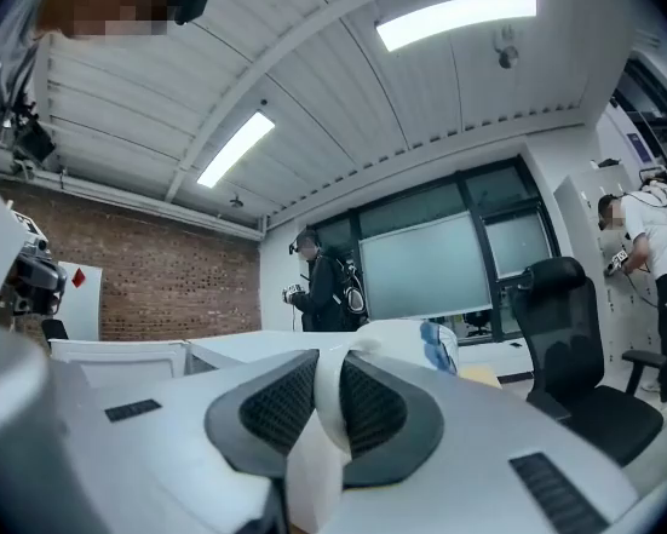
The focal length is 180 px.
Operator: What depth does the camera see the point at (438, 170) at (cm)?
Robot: The depth of the point at (438, 170) is 209.9 cm.
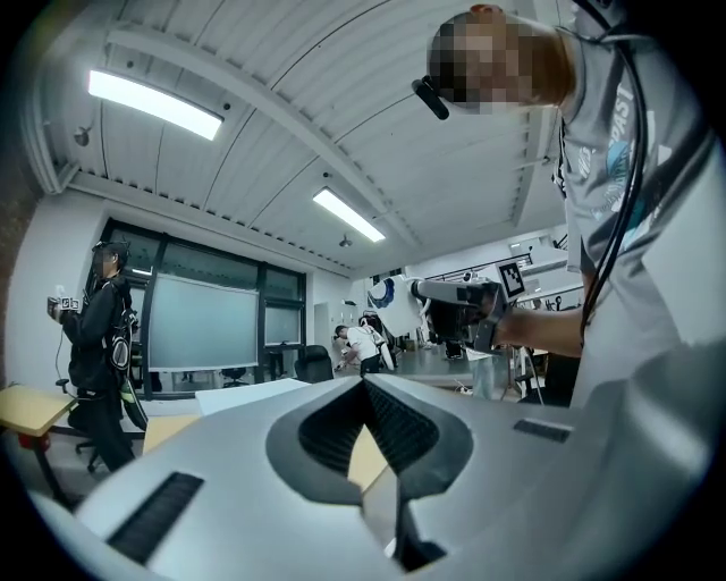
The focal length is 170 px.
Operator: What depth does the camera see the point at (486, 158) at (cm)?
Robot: The depth of the point at (486, 158) is 145.2 cm.
